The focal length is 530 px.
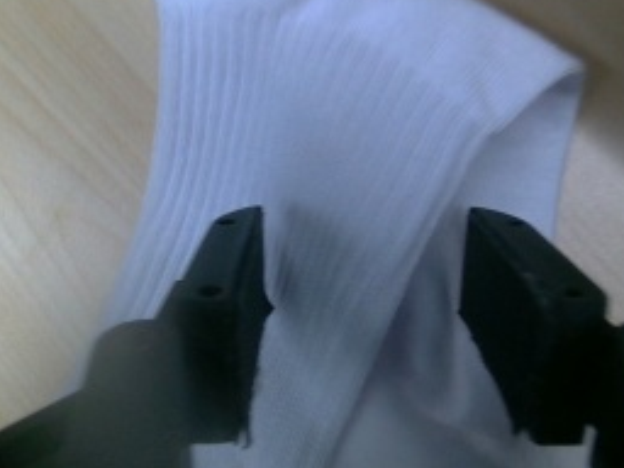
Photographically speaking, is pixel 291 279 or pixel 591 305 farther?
pixel 291 279

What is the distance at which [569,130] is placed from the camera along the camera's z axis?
0.112 m

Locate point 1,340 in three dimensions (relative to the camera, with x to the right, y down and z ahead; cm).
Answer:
(-8.0, 2.7, 13.8)

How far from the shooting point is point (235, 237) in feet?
0.281

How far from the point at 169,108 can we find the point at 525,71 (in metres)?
0.079

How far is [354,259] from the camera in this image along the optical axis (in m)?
0.097

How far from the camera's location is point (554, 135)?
11.3 centimetres

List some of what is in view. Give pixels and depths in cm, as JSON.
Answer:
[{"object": "sock", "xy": [352, 130], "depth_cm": 9.4}]

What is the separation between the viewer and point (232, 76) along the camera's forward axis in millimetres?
121

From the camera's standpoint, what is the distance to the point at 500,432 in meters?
0.097

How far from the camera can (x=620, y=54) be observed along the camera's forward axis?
0.359 ft

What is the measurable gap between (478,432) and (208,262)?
0.059 meters

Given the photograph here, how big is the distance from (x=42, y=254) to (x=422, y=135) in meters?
0.099

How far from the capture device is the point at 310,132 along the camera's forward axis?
9.7 cm

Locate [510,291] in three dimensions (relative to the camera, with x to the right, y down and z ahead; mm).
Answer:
(29, 8, 77)

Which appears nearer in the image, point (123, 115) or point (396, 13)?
point (396, 13)

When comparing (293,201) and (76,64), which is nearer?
(293,201)

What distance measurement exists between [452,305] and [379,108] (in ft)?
0.127
